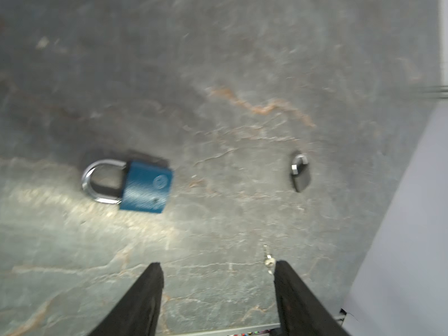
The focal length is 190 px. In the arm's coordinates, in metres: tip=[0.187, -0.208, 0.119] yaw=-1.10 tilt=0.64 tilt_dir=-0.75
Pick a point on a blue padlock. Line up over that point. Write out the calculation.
Blue padlock: pixel (146, 187)
Where the gripper would land: (156, 208)
Error right in the image: about -0.007 m
Error up in the image: about 0.021 m
Image right, in the arm's axes = (cos(yaw), sin(yaw)) = (cos(-1.10), sin(-1.10)) = (0.454, -0.891)
Image up, in the arm's axes = (-sin(yaw), cos(yaw)) = (0.891, 0.454)
Move = error right * image right + error up * image up = -0.007 * (0.454, -0.891) + 0.021 * (0.891, 0.454) = (0.016, 0.016) m
Goal = tip + move = (0.187, -0.208) + (0.016, 0.016) = (0.203, -0.192) m
Length of the move = sqrt(0.016^2 + 0.016^2) = 0.023 m
Lined up before moving (within 0.02 m)? 0.023 >= 0.02, so no
